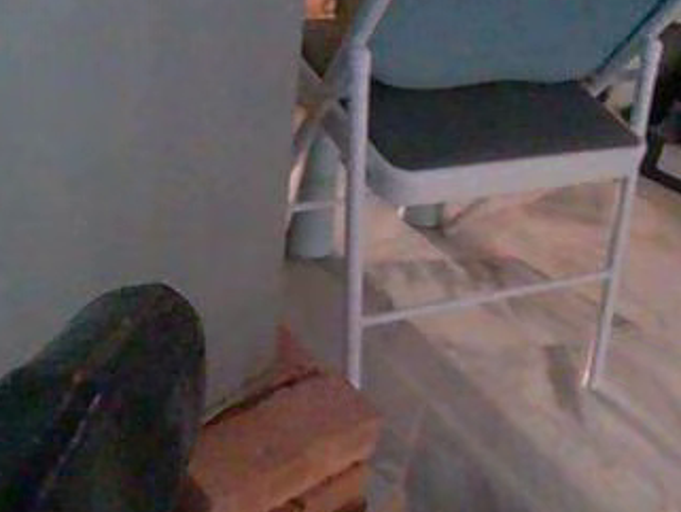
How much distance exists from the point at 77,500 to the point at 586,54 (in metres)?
1.054

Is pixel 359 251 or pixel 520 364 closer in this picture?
pixel 359 251

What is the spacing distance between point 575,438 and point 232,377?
543 mm

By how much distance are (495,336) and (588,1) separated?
53.3cm

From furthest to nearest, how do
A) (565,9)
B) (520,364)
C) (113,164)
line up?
(520,364) → (565,9) → (113,164)

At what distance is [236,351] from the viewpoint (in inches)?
31.29

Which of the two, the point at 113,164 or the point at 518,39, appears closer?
the point at 113,164

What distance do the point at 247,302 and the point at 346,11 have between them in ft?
1.046

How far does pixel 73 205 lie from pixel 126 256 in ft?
0.230

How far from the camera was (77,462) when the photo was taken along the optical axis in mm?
70

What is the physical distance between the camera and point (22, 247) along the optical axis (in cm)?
55.3

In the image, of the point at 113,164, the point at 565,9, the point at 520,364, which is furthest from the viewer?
the point at 520,364

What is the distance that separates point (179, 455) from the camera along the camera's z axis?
97 mm

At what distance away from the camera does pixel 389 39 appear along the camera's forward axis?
2.918ft

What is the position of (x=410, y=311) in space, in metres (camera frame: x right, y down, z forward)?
(0.083, 0.067, 1.009)

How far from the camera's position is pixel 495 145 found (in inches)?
37.56

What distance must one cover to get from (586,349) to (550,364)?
0.252 feet

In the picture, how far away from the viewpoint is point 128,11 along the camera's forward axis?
1.759 ft

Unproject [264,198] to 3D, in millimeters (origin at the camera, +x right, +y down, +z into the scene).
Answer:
(-63, -47, 726)

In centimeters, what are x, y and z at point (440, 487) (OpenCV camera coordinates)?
(12.2, 28.5, 103.1)

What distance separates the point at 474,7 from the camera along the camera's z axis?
34.88 inches

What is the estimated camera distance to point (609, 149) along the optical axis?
0.993 m
